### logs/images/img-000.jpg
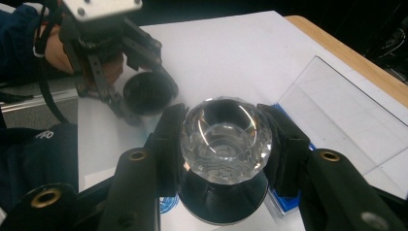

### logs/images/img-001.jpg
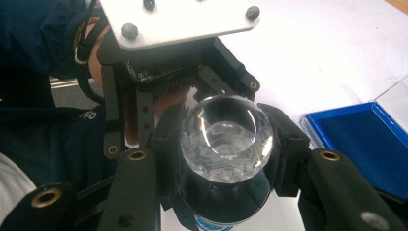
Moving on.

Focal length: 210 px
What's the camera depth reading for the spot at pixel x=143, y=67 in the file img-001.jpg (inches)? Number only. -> 4.8
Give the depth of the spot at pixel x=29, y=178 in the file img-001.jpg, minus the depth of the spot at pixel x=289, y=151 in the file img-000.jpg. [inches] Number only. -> 6.3
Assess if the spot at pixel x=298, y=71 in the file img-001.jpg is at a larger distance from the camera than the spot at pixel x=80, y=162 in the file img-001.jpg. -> yes
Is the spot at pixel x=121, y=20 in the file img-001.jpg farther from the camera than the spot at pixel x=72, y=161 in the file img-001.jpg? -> no
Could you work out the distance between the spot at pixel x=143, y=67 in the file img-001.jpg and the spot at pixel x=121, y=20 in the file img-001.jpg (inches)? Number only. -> 1.7
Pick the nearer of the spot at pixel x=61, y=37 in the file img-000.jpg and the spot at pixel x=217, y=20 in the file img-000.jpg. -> spot at pixel x=61, y=37 in the file img-000.jpg
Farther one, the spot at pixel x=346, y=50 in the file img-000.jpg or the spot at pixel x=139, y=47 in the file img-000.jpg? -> spot at pixel x=346, y=50 in the file img-000.jpg
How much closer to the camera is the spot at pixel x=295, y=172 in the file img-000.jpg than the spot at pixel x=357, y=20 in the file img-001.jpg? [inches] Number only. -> 11.4
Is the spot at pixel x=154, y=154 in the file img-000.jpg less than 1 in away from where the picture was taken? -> no
